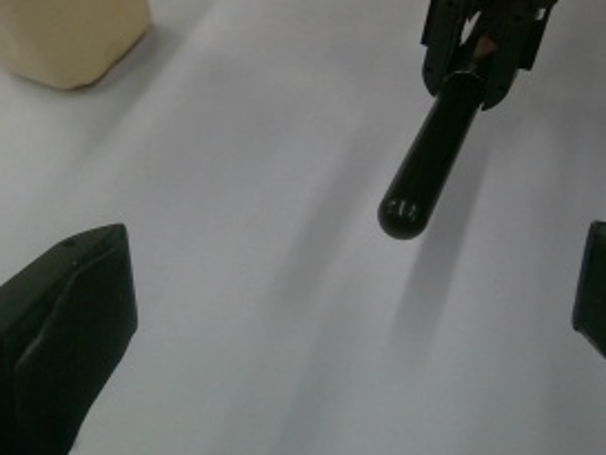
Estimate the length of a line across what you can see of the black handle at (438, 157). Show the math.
Actual size ≈ 1.5 cm
Edge pixels: (413, 145), (452, 165)
Apparent size = √((452 - 413)² + (165 - 145)²) = 44 px
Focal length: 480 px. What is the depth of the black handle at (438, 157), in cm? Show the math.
Depth = focal length × actual size / apparent size = 480 × 1.5 / 44 = 16.4 cm
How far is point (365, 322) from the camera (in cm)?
20.0
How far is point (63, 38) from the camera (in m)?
0.243
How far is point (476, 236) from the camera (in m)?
0.220
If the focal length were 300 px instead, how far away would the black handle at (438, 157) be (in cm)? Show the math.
Depth = focal length × actual size / apparent size = 300 × 1.5 / 44 = 10.2 cm
